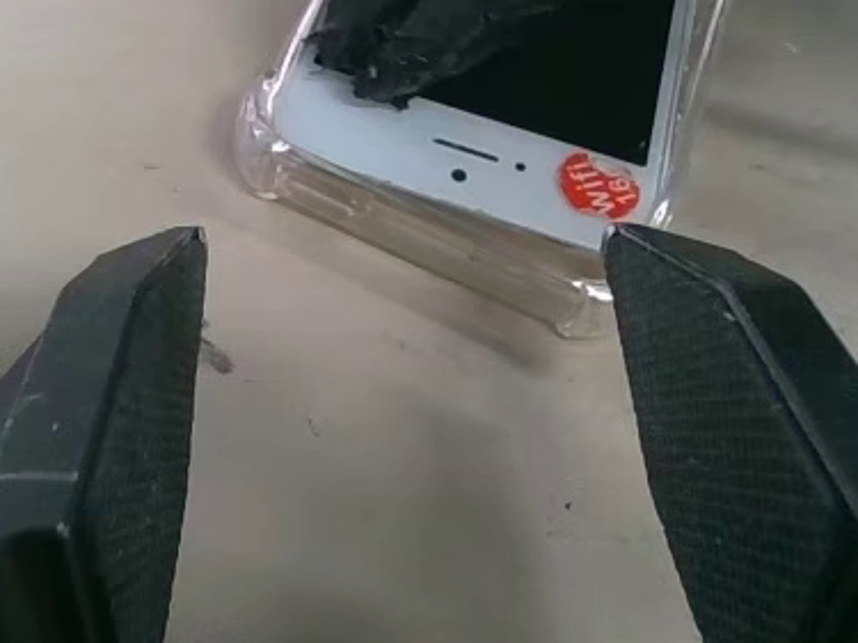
**Question:** Does the round red sticker at (x=598, y=188) fit in 1in of space side to side? Return JSON.
**Answer:** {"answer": true}

**Question:** Find the distance between the phone at (x=547, y=138) and the camera. I need it in inches. Return JSON.
**Answer:** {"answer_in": 5}

